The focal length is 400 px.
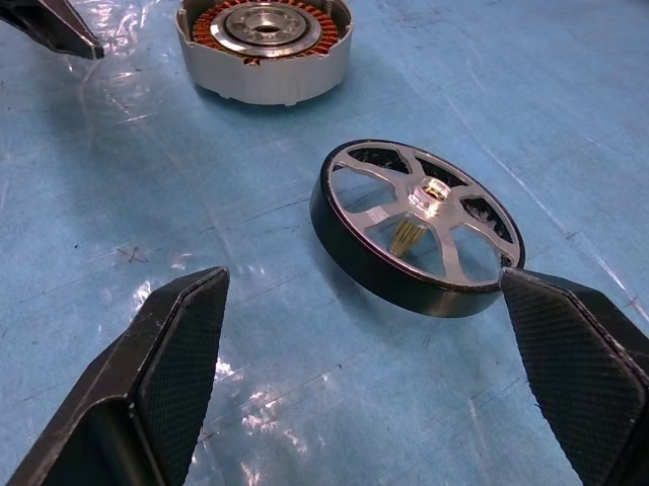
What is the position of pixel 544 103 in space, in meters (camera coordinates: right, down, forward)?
(0.146, -0.091, 0.256)

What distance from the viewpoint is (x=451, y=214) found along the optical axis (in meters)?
0.156

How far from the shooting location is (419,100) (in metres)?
0.244

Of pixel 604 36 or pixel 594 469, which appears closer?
pixel 594 469

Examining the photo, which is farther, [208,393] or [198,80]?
[198,80]

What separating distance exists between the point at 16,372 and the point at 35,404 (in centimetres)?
1.4

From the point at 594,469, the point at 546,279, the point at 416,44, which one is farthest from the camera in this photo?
the point at 416,44

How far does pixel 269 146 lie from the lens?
0.207m

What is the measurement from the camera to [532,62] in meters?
0.288

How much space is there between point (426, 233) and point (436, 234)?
0.028 meters

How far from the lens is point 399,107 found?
237 millimetres

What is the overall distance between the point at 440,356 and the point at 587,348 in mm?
83

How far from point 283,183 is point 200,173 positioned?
0.040 metres

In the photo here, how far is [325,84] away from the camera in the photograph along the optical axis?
0.724 feet

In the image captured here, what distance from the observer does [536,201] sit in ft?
0.671

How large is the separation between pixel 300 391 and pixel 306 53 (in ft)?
0.556

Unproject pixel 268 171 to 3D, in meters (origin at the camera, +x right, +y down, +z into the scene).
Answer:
(-0.025, -0.036, 0.196)

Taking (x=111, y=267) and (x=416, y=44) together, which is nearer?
(x=111, y=267)

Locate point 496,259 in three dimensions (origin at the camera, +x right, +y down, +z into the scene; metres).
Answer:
(0.074, 0.006, 0.167)

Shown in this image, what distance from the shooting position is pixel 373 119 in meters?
0.228

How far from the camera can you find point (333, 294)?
16.1 cm

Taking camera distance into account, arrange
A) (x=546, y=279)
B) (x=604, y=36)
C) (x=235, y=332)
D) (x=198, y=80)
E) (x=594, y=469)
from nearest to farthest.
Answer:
1. (x=594, y=469)
2. (x=546, y=279)
3. (x=235, y=332)
4. (x=198, y=80)
5. (x=604, y=36)
